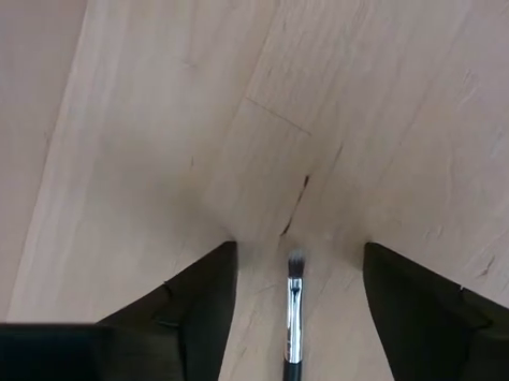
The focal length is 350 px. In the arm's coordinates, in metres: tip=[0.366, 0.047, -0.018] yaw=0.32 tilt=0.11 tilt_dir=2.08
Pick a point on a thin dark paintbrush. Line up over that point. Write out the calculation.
Thin dark paintbrush: at (294, 311)
Spot straight below the gripper: (299, 257)
Error right in the picture ~ -0.002 m
Error up in the picture ~ -0.014 m
Picture right, in the arm's axes = (cos(yaw), sin(yaw)) = (cos(0.32), sin(0.32)) = (0.949, 0.315)
Picture up, in the arm's axes = (-sin(yaw), cos(yaw)) = (-0.315, 0.949)
Move = error right * picture right + error up * picture up = -0.002 * (0.949, 0.315) + (-0.014) * (-0.315, 0.949) = (0.003, -0.014) m
New position = tip + move = (0.366, 0.047) + (0.003, -0.014) = (0.369, 0.033) m
Distance to move = sqrt(0.003**2 + (-0.014)**2) = 0.014 m
Lined up before moving (within 0.02 m)? 0.014 < 0.02, so yes
